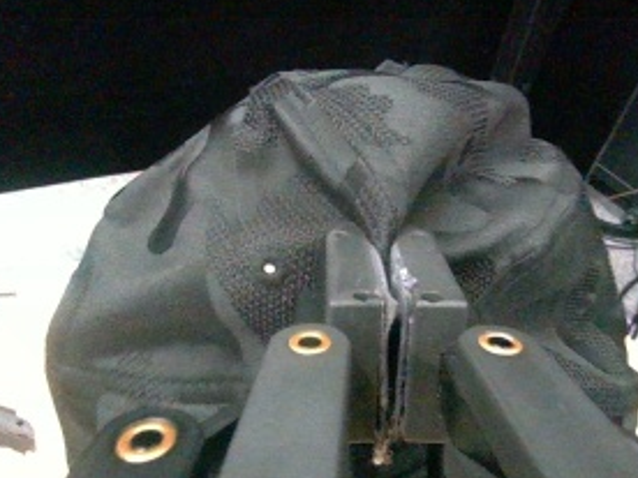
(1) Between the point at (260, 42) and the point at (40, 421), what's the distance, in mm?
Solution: 933
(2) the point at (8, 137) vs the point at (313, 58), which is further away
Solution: point at (313, 58)
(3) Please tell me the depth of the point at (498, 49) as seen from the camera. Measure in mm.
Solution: 1387
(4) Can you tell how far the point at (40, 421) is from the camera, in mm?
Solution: 354
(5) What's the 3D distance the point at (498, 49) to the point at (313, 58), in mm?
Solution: 558
